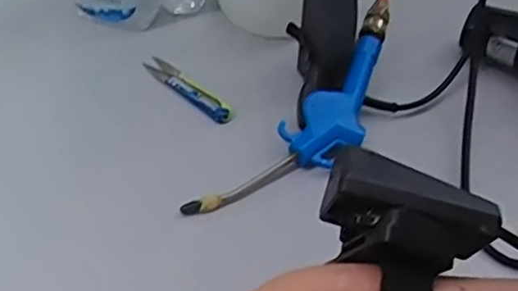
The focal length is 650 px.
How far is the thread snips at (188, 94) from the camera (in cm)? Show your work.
Opposite edges: (146, 62), (228, 122)
True size ≈ 8.9 cm
Size in pixels = √((228 − 146)² + (122 − 62)²) = 102 px
Depth = focal length × true size ÷ size in pixels = 650 × 8.9 ÷ 102 = 56.7 cm
